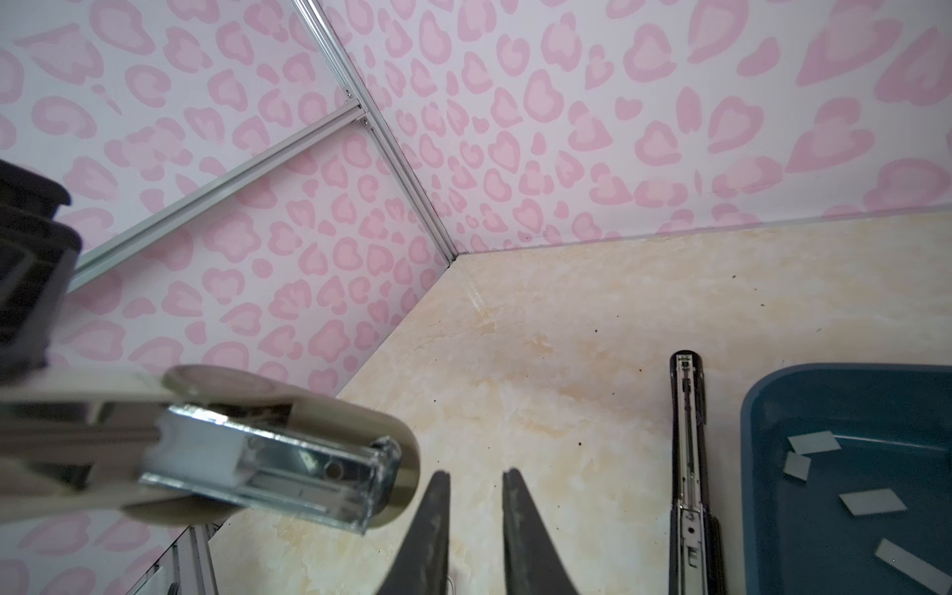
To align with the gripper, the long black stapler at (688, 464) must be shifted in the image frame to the left.
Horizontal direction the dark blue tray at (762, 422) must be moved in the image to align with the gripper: left.
